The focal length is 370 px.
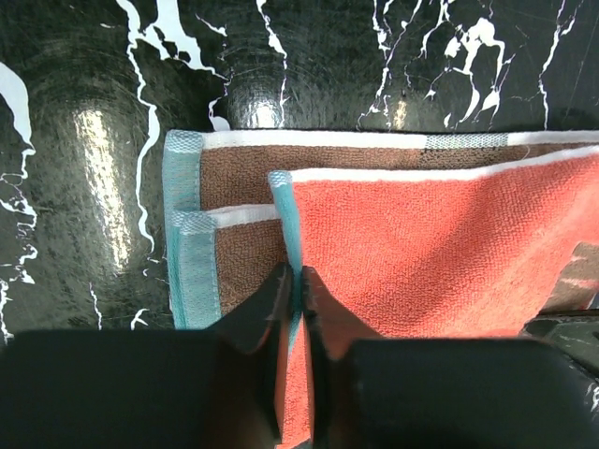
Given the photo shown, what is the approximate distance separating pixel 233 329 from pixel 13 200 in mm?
112

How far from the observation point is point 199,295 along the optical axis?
0.145 meters

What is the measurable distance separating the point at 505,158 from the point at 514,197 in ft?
0.088

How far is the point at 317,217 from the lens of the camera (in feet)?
0.501

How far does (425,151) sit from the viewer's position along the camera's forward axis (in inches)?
6.57

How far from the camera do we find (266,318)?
88mm

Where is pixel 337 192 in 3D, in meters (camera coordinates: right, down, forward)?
(0.015, -0.015, 0.154)

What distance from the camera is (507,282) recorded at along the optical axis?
19.4 centimetres

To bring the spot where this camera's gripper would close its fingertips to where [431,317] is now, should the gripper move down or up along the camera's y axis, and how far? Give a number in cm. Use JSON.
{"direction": "down", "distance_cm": 2.1}

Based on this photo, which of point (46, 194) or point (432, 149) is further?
point (432, 149)

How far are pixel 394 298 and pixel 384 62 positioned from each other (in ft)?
0.339

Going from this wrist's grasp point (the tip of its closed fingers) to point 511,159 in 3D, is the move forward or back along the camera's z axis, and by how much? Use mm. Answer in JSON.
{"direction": "forward", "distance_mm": 28}

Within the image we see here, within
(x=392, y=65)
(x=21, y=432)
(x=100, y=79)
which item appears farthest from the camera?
(x=392, y=65)

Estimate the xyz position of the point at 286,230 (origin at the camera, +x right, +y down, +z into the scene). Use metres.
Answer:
(-0.006, 0.001, 0.145)

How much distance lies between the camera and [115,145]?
0.137 m

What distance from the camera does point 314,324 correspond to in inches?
3.38

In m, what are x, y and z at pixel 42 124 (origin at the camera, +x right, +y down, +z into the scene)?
(-0.091, -0.036, 0.127)

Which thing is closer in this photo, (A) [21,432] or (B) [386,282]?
(A) [21,432]

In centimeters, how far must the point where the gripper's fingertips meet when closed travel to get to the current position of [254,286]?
1.8

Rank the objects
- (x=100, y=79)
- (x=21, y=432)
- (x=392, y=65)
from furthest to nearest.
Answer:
(x=392, y=65) > (x=100, y=79) > (x=21, y=432)

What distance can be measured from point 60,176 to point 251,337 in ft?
0.356

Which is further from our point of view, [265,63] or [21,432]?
[265,63]

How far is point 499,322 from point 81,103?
0.762 feet

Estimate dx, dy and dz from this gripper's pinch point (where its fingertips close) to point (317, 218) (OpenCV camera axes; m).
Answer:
(0.009, -0.023, 0.004)

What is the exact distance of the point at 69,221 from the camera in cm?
14.3

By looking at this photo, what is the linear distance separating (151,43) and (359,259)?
0.386 feet

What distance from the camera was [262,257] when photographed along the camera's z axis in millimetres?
151
